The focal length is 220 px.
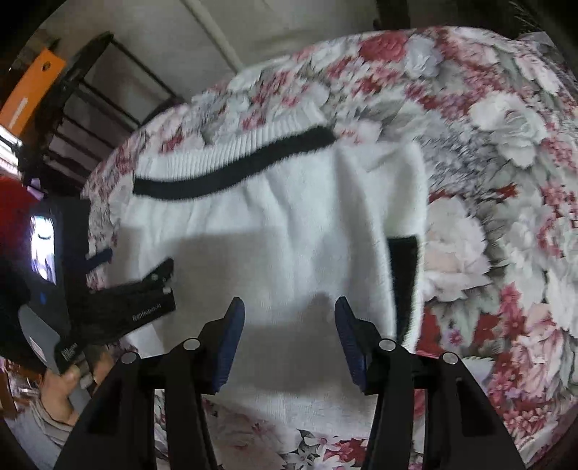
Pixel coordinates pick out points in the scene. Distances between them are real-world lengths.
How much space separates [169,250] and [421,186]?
0.821 feet

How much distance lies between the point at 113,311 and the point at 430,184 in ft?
0.83

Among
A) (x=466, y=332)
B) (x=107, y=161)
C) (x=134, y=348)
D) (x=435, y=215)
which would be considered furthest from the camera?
(x=107, y=161)

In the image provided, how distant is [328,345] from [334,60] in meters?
0.27

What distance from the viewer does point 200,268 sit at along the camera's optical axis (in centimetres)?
20.2

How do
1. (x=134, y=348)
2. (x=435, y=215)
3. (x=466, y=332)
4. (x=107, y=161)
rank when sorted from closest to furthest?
(x=466, y=332) → (x=435, y=215) → (x=134, y=348) → (x=107, y=161)

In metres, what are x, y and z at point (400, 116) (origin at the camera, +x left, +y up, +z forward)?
(-0.098, 0.115, 0.156)

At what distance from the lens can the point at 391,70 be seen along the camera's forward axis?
153mm

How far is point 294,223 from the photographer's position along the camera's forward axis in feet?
0.55

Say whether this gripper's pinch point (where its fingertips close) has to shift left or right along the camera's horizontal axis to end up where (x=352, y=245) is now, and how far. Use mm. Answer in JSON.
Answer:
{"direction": "right", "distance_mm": 39}

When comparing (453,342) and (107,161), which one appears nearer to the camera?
(453,342)

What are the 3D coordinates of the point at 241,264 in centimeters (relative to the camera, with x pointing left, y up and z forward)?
(4.0, -1.5, 18.3)

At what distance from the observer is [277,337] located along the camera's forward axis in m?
0.15

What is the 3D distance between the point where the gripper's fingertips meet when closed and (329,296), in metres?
0.03

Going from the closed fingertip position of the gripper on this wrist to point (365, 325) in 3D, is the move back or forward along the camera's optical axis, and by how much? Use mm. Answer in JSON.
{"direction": "back", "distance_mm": 38}

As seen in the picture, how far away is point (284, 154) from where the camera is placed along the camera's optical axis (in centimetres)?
17.1

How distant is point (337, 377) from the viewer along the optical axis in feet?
0.40

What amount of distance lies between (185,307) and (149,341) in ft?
0.32

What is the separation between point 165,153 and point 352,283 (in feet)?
1.03

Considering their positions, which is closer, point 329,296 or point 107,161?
point 329,296

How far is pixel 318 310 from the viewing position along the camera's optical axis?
0.15 metres

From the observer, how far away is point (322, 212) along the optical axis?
0.516 ft

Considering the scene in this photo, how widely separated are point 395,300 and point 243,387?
12.6 centimetres

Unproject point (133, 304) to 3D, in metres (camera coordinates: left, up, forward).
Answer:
(0.118, -0.044, 0.134)

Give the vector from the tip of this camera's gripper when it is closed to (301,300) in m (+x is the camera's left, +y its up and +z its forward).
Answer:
(-0.007, -0.002, 0.025)

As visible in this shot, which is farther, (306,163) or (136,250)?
(136,250)

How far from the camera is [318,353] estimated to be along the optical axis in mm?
135
